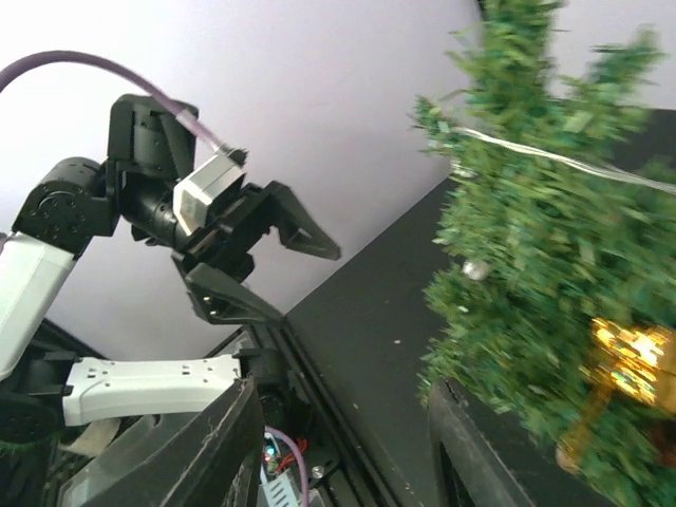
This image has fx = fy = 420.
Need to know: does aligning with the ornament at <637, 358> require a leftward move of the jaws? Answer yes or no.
no
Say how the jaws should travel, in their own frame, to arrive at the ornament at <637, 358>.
12.1 centimeters to the right, 4.0 centimeters down, 6.4 centimeters forward
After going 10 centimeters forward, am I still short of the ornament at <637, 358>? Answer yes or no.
no
